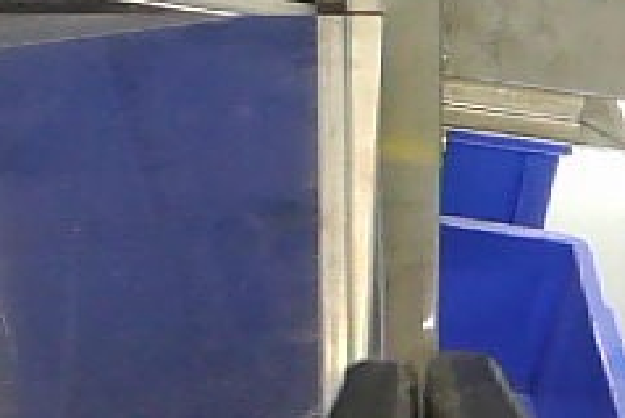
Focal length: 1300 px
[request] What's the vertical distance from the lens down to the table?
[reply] Around 21.7 centimetres
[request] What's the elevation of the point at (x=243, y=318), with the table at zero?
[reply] Around 0.0 centimetres
